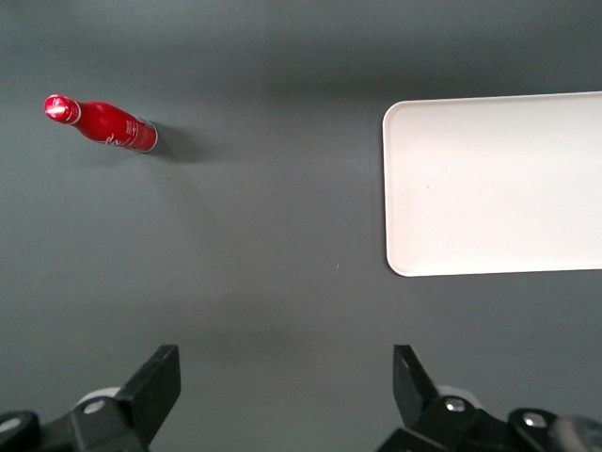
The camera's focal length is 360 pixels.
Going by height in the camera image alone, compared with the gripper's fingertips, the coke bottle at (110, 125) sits higher.
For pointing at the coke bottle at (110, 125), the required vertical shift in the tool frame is up.
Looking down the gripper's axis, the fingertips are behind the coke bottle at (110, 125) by 32 centimetres.
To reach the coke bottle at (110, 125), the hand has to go left.
